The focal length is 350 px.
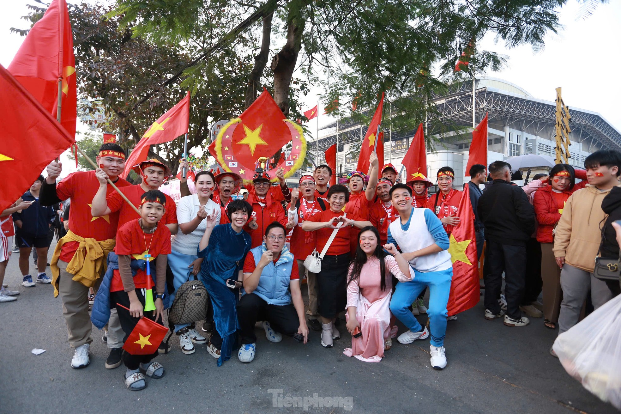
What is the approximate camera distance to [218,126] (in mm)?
6379

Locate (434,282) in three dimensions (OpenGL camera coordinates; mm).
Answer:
(1210, -730, -3357)

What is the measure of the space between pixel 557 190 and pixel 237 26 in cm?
552

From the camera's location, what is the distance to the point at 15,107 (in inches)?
84.1

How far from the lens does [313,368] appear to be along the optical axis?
3.11m

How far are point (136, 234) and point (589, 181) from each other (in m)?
3.93

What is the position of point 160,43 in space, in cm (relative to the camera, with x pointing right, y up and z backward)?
(-198, 217, -458)

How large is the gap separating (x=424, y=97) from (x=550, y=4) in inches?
79.7

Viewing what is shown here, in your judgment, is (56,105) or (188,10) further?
(188,10)

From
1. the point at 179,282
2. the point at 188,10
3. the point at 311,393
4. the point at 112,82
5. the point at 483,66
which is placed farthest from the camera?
the point at 112,82

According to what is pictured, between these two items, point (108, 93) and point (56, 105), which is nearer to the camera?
point (56, 105)

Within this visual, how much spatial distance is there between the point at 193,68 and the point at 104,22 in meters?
4.06

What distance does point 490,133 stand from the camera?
33.1 metres

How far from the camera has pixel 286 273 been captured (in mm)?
3523

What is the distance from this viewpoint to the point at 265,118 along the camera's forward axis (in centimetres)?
476

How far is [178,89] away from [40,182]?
4.08 metres

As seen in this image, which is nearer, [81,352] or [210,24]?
[81,352]

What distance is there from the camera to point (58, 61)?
2.89m

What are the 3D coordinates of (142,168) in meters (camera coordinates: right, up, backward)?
(-1.75, 0.40, -3.60)

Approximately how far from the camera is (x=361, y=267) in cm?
347

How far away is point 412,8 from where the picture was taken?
475 cm

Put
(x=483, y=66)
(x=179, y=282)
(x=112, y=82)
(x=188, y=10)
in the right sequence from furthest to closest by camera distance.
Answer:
(x=112, y=82) > (x=483, y=66) > (x=188, y=10) > (x=179, y=282)

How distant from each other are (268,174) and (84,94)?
279 inches
